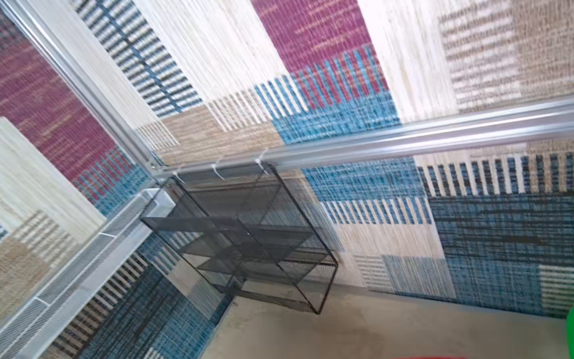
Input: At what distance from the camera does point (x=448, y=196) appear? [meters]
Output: 0.521 m.
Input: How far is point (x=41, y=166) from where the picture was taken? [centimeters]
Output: 72.7 cm.
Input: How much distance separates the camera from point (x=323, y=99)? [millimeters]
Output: 512 mm.
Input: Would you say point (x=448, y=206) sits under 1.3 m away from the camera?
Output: Yes.
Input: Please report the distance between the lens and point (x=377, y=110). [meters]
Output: 0.475 m.
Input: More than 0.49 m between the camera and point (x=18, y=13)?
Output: Yes.
